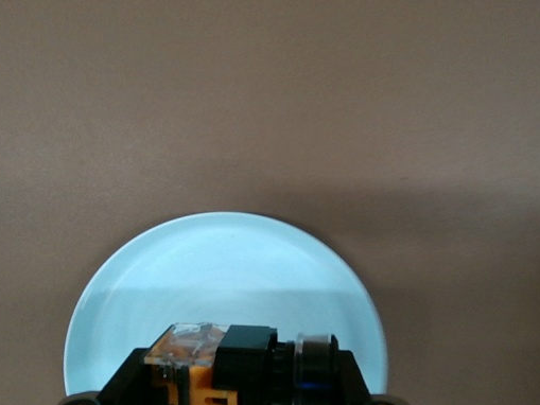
1. I'd like the distance from the camera to the orange switch at (x=203, y=399). Answer in a sentence.
It's roughly 12.8 centimeters from the lens.
2. quick q: the surface at (x=54, y=377) under 10 centimeters from the cam?
no
3. How much is the distance from the orange switch at (x=203, y=399) to the plate at (x=223, y=274)? Answer in a sentence.
It's about 11.2 centimeters.
4. Distance of the surface at (x=255, y=199) from camera < 20 centimeters?
no
5. In three-dimensional space, how far apart are the surface at (x=54, y=377) and the surface at (x=201, y=232)? Tell me briefly.
About 13.1 centimeters apart.
6. Depth reading at the plate at (x=223, y=274)? Tell me briefly.
Estimated at 23.7 centimeters.
